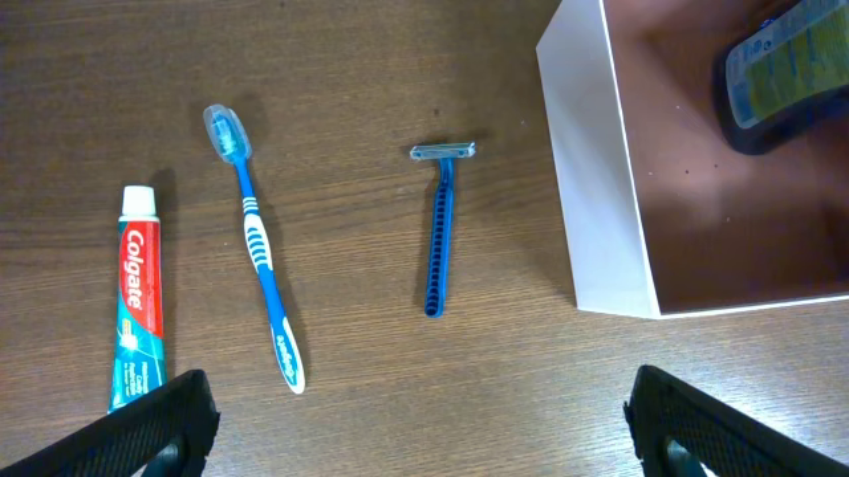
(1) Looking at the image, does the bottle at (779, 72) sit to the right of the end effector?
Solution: yep
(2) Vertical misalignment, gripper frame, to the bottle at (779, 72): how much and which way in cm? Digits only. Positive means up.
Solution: 5.0
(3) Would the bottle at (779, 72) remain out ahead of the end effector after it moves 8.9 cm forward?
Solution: yep
